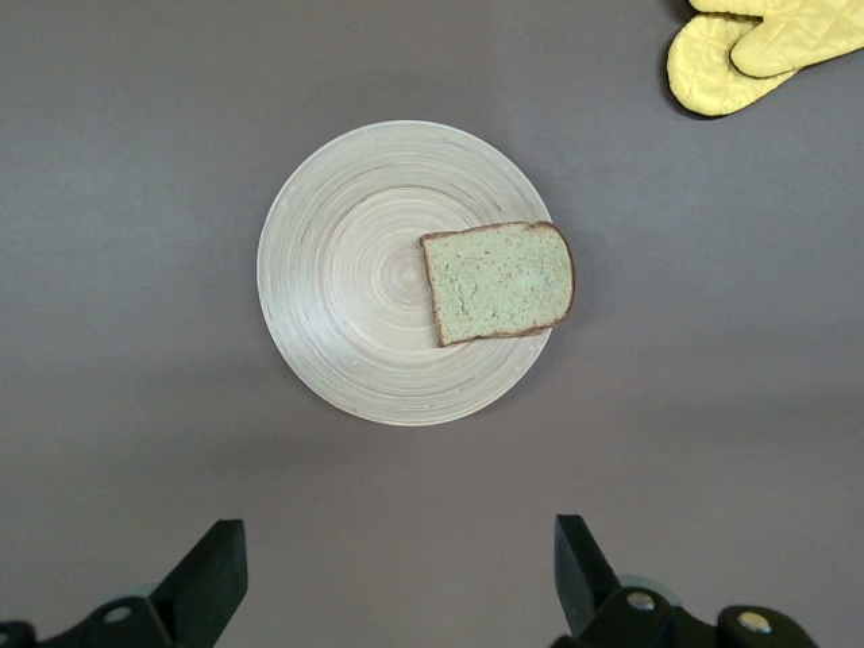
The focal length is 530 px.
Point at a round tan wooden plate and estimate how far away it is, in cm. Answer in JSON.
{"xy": [353, 284], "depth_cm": 55.0}
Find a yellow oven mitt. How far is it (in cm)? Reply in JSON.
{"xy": [749, 46], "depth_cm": 50.1}
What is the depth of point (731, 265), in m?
0.549
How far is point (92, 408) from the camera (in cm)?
57.3
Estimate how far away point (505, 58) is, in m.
0.531
